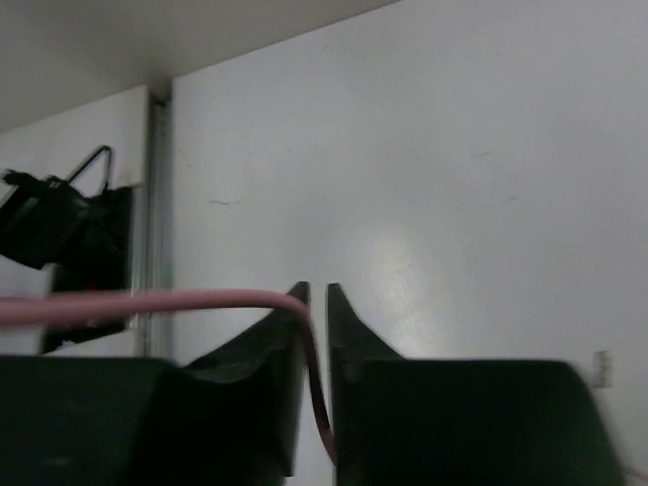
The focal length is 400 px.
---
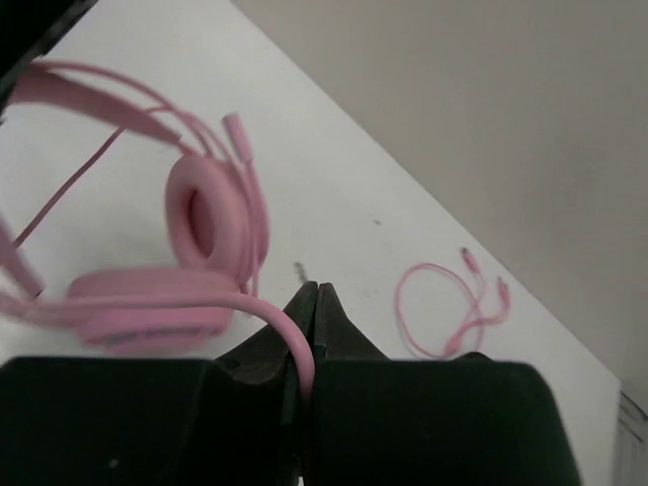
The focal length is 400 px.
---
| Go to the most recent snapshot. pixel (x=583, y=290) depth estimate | 65.0 cm |
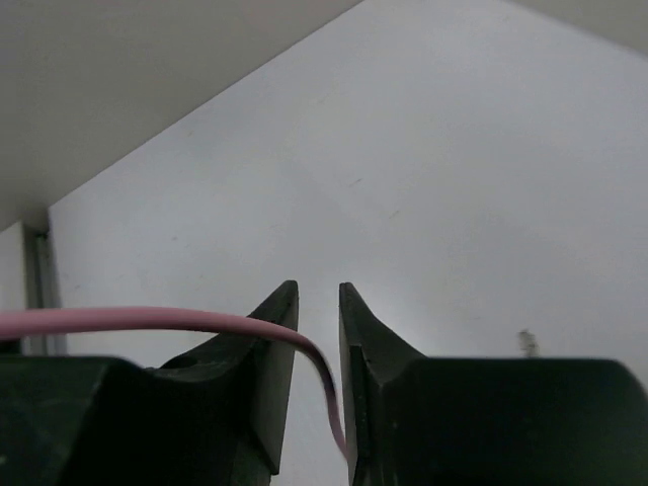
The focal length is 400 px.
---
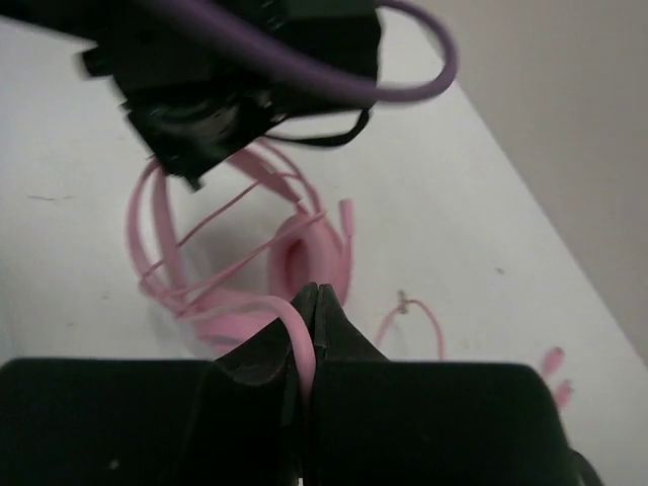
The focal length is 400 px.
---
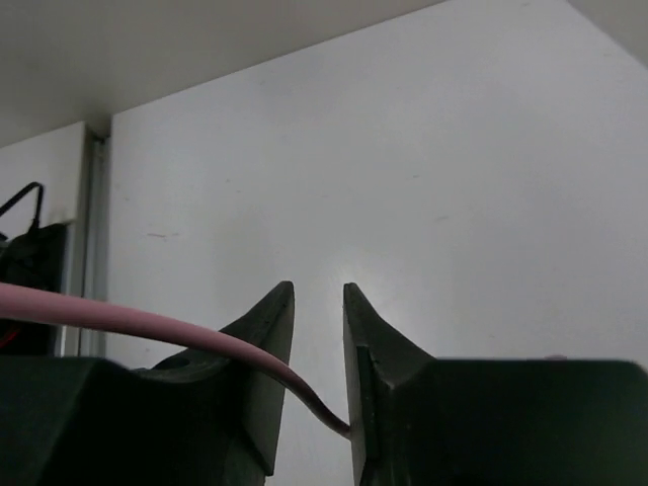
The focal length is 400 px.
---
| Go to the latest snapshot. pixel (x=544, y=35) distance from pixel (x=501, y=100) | 14.0 cm |
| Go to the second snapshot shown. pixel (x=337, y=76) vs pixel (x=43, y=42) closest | pixel (x=43, y=42) |
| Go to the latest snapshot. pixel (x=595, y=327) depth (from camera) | 34.3 cm |
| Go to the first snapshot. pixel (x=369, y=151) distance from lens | 47.1 cm |
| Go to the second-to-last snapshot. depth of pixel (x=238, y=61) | 15.9 cm |
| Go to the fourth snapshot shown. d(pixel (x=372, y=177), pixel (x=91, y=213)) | 34.7 cm |
